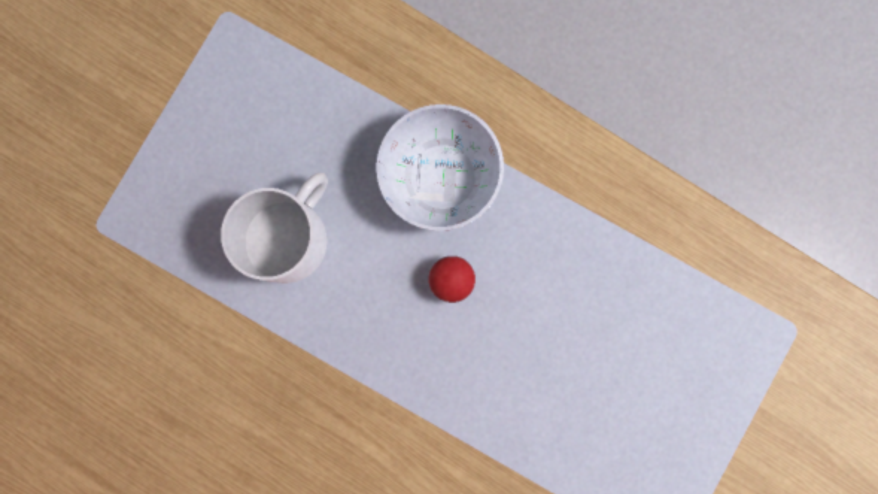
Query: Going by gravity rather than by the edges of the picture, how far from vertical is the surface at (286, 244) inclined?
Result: 90 deg
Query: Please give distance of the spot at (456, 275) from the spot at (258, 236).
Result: 0.19 m
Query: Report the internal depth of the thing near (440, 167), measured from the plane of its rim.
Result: 0.05 m
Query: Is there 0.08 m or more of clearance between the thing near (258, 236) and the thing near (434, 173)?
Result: No
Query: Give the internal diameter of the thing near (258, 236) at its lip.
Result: 0.07 m
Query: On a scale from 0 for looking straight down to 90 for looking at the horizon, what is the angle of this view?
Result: 6 deg
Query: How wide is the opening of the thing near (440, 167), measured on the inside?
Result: 0.11 m
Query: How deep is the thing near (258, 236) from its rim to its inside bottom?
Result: 0.07 m
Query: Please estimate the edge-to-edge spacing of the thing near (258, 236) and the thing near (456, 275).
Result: 0.10 m
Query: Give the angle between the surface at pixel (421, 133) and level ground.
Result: 61 deg
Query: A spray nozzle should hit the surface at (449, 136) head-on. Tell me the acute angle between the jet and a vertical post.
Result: 54 deg
